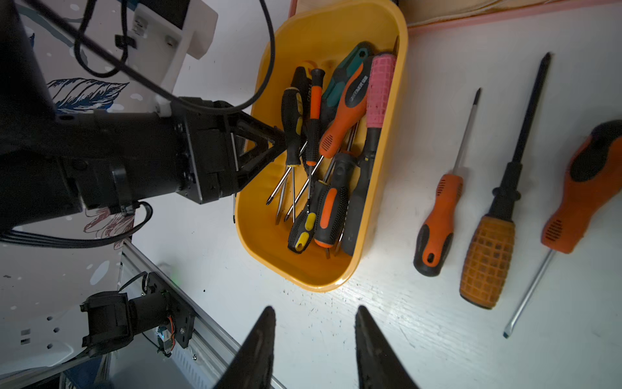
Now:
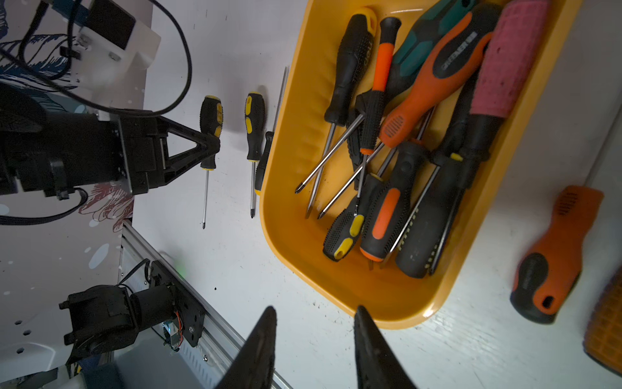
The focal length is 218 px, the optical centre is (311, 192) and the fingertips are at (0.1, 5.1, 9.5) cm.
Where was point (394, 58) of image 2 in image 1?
[323, 96]
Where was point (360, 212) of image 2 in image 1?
[312, 210]
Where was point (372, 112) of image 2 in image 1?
[311, 134]
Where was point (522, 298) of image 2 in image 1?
[417, 259]
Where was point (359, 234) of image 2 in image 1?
[313, 228]
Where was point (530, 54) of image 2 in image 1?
[387, 88]
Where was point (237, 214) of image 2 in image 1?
[223, 222]
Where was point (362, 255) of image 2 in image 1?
[316, 244]
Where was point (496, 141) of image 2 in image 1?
[379, 144]
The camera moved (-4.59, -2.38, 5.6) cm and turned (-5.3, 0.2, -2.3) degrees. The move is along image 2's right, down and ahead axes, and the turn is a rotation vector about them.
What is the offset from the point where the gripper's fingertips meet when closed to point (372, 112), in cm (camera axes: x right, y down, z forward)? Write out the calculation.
Same point in image 1: (311, 134)
Lens distortion: small
Corrected for the turn = (311, 134) rotated by (5.3, -0.2, 2.3) degrees = (313, 112)
Disparity in x = 313 − 372 = -59 px
Pixels from centre = 313 − 311 = 2 px
Depth = (focal length × move right − pixels from centre × move ahead) / disparity = (218 × (-4.59) − 2 × 5.6) / (-59) = (-1000.62 − 11.2) / (-59) = -1011.82 / (-59) = 17.1 cm
Right of the camera ≈ 4.8 cm
Down from the camera ≈ -5.9 cm
From the fingertips = (right, down, depth) − fingertips = (4.8, -5.9, 17.1) − (0.1, 5.1, 9.5) = (4.7, -11.0, 7.6) cm
Between the fingers? no
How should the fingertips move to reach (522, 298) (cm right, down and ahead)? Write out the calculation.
Same point in image 1: (417, 259)
Lens distortion: small
Corrected for the turn = (417, 259) rotated by (5.3, -0.2, 2.3) degrees = (411, 241)
Disparity in x = 411 − 522 = -111 px
Pixels from centre = 411 − 311 = 100 px
Depth = (focal length × move right − pixels from centre × move ahead) / disparity = (218 × (-4.59) − 100 × 5.6) / (-111) = (-1000.62 − 560) / (-111) = -1560.62 / (-111) = 14.1 cm
Right of the camera ≈ 13.7 cm
Down from the camera ≈ 6.4 cm
From the fingertips = (right, down, depth) − fingertips = (13.7, 6.4, 14.1) − (0.1, 5.1, 9.5) = (13.6, 1.3, 4.6) cm
Between the fingers? no
